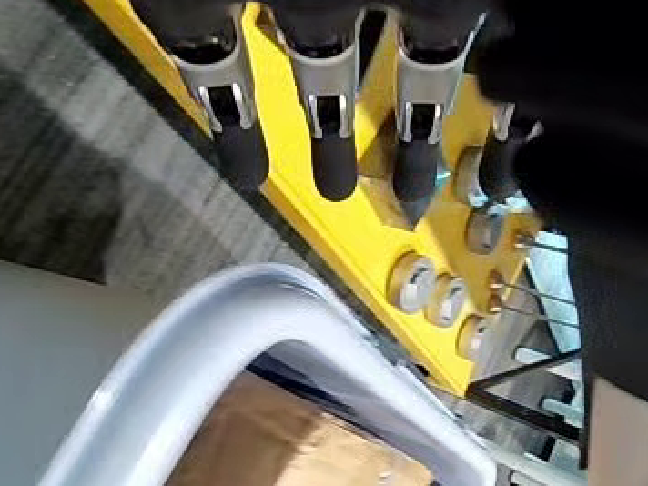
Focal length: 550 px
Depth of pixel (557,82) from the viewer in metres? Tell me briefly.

Estimated at 0.059 m.

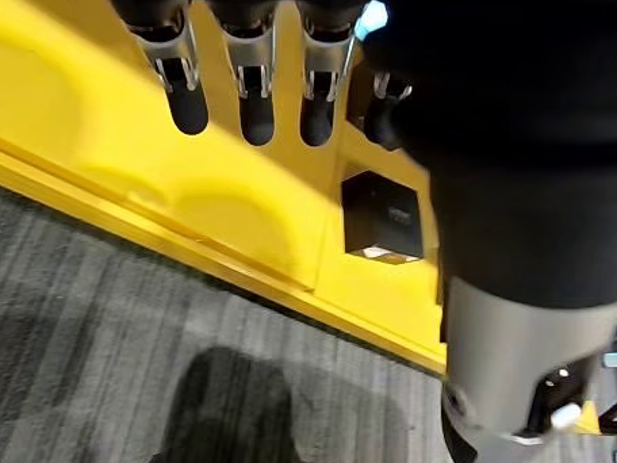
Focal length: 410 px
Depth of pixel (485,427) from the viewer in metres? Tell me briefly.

Estimated at 0.107 m.

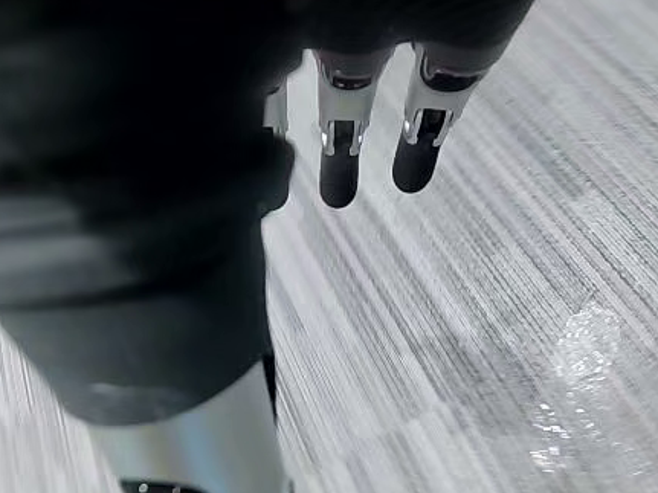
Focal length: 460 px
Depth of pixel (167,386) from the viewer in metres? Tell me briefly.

Estimated at 0.060 m.

